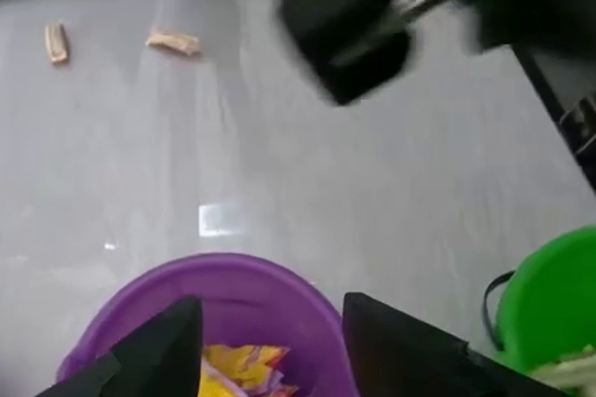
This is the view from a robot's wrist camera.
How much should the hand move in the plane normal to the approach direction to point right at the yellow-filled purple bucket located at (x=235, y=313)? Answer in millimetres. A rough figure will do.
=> 8 mm left, 98 mm down.
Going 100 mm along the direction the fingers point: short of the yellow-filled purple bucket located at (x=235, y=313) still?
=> Yes.
